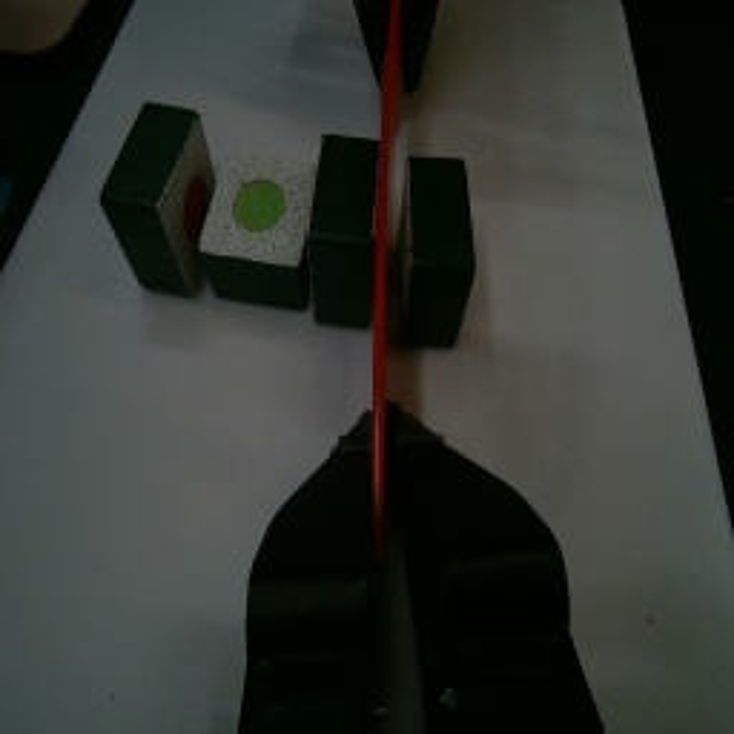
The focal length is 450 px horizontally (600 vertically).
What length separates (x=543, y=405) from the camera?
0.16 m

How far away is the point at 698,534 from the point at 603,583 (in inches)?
1.43

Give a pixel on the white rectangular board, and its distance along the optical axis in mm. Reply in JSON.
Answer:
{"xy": [606, 345], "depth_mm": 169}

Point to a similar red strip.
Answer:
(382, 288)

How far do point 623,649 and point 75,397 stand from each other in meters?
0.19

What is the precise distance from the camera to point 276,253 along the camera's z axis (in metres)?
0.15

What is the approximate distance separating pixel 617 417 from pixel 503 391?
1.63 inches

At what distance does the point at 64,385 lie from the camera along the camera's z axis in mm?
160

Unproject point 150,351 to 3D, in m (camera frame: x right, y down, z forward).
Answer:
(-0.080, -0.005, 0.165)

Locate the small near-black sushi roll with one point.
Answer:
(288,225)

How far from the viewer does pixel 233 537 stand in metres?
0.14

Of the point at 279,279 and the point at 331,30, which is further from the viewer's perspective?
the point at 331,30

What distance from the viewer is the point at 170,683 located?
12.9 centimetres

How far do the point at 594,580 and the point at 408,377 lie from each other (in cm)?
7.8

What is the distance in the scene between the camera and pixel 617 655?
13.3 centimetres

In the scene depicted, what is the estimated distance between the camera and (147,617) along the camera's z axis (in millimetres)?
134

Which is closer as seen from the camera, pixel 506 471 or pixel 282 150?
pixel 506 471

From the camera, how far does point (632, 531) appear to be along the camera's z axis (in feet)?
0.48

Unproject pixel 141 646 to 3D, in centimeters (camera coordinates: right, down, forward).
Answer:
(-6.7, 6.1, 13.2)

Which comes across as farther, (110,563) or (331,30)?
(331,30)
